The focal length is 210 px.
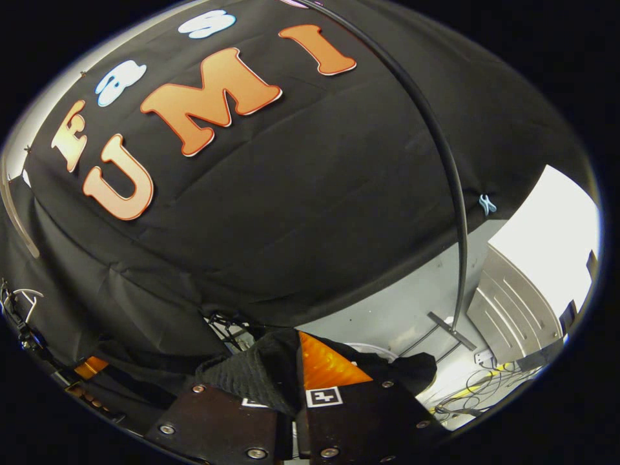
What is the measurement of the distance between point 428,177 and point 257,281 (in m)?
0.875

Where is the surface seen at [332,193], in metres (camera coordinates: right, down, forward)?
(0.079, -0.149, 0.682)

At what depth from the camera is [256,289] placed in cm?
85.3

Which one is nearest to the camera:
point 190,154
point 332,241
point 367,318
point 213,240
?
point 190,154

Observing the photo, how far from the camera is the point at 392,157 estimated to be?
65.1cm

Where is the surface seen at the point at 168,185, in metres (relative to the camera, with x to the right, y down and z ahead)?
(-0.450, -0.180, 0.534)

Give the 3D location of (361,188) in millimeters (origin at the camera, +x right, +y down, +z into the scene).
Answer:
(185, -173, 695)

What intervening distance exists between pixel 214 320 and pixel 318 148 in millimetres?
986

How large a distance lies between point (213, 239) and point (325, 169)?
1.571 ft

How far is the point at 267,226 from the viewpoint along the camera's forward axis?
69.7cm

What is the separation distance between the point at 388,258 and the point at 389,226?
19.7 cm

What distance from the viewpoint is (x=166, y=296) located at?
0.724 m

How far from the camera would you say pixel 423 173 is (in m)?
0.707

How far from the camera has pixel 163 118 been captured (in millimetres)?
414

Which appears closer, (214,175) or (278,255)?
(214,175)

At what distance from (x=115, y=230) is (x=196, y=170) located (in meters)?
0.477

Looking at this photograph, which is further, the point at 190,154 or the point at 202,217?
the point at 202,217

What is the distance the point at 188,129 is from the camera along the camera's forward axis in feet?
1.509

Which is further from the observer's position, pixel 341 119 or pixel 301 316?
pixel 301 316

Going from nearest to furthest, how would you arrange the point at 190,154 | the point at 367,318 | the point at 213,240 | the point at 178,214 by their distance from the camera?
the point at 190,154
the point at 178,214
the point at 213,240
the point at 367,318

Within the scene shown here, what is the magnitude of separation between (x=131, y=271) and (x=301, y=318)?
915mm

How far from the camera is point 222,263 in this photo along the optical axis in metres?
0.745

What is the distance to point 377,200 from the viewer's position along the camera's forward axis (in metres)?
0.732
